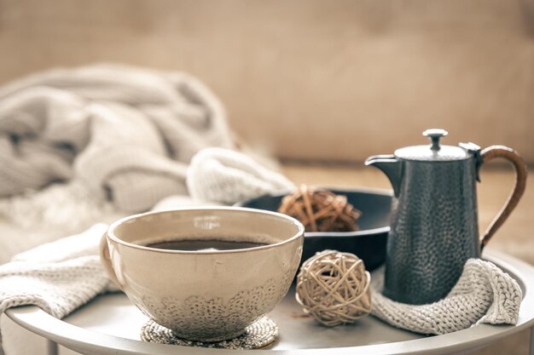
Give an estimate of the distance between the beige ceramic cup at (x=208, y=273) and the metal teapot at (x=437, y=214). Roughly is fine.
22 cm
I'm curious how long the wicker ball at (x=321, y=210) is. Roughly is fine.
7 cm
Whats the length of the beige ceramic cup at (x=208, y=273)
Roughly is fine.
14 cm
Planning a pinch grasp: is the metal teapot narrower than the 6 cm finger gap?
nope
